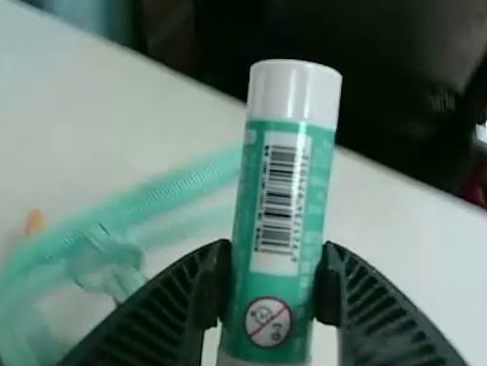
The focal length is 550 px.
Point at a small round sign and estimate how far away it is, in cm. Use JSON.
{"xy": [268, 315], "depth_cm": 12.9}
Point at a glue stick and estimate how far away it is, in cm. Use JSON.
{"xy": [263, 360], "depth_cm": 12.8}
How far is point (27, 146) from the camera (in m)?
0.460
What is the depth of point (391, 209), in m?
0.479
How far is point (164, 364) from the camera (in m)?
0.093
